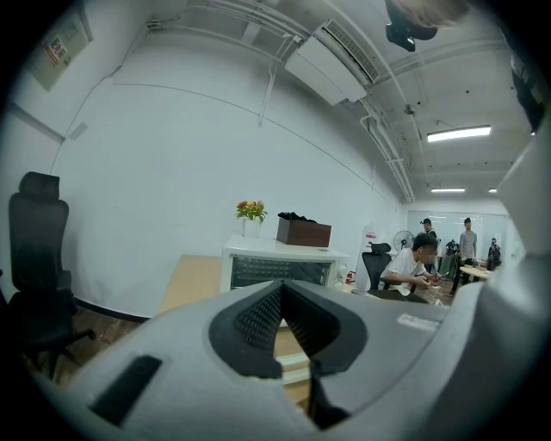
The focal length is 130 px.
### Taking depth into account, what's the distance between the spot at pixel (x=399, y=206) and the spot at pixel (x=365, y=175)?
Around 2.75 m.

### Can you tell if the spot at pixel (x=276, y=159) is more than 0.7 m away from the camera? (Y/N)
Y.

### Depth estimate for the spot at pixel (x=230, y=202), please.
Around 1.05 m.

